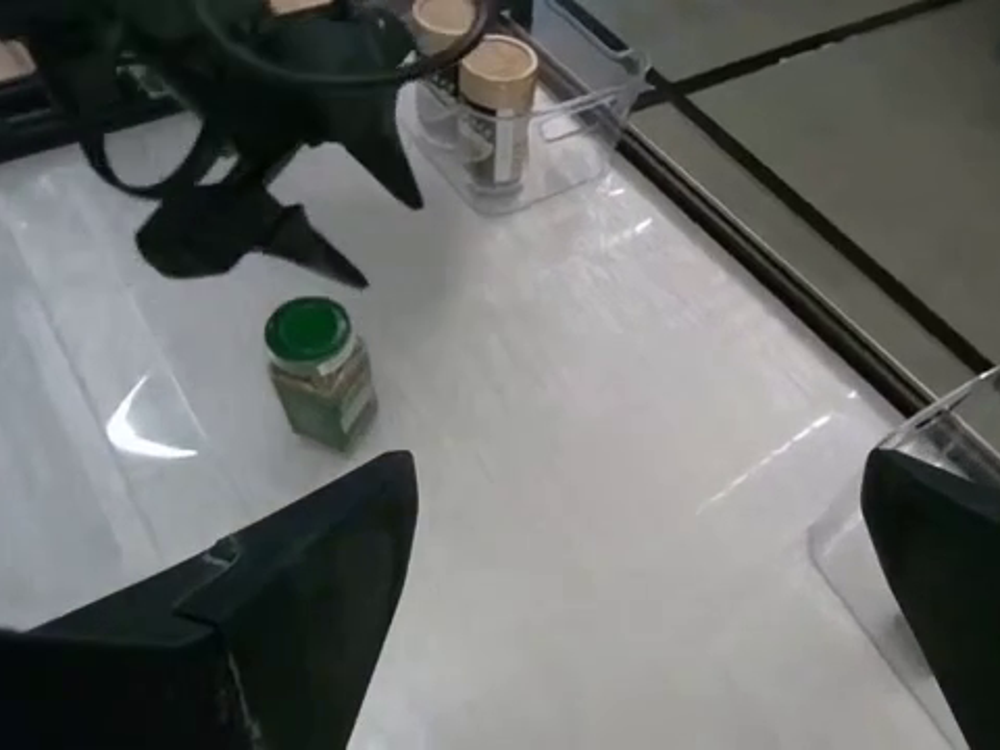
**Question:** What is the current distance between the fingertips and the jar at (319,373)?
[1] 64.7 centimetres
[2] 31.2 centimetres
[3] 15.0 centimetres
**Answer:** 2

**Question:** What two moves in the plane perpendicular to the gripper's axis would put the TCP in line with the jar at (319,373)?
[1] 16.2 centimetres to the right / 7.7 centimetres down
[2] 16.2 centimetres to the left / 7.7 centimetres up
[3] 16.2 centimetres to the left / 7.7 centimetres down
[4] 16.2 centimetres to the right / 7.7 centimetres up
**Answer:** 3

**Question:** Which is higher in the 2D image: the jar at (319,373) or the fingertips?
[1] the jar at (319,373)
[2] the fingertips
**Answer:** 1

